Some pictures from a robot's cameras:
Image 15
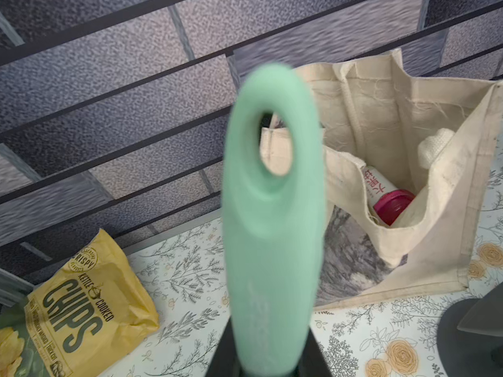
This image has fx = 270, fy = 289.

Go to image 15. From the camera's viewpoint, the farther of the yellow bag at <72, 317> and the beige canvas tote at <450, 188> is the yellow bag.
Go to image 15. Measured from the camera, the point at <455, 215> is 0.329 m away.
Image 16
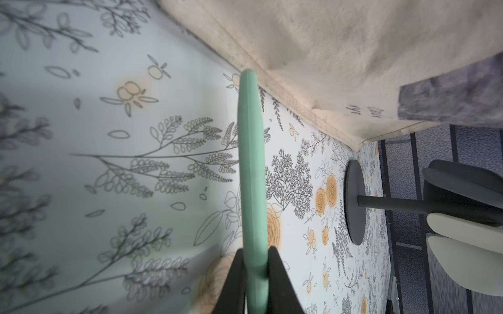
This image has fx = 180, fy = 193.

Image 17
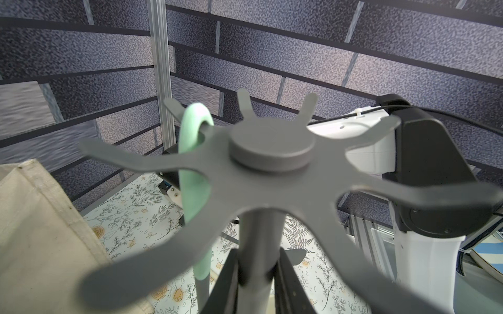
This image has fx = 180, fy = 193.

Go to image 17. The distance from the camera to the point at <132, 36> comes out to 0.470 m.
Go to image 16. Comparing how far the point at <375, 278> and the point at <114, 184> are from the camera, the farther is the point at <375, 278>.
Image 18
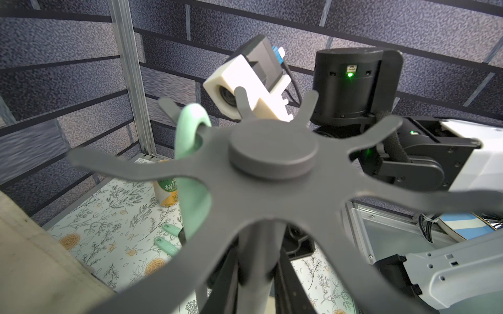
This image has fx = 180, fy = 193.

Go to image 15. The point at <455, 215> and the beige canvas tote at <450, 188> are 0.144 m apart.
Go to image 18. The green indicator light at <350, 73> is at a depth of 0.153 m.
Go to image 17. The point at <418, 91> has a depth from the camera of 0.405 m.
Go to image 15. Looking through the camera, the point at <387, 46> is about 0.472 m away.
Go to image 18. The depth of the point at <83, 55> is 0.426 m.
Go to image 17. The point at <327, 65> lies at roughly 0.436 m from the camera.
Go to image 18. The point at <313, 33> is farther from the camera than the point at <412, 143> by 0.248 m.
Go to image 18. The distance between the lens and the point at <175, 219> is 0.471 m.
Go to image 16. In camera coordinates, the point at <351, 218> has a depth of 0.276 m.
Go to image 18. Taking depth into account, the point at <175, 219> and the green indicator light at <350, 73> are 0.488 m apart.
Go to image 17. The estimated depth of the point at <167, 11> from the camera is 0.500 m.
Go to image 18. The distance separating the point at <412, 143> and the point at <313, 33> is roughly 0.356 m.
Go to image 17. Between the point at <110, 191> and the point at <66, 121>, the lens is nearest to the point at <66, 121>.
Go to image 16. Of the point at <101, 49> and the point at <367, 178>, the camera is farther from the point at <367, 178>.
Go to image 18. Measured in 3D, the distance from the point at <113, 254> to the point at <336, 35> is 0.673 m.
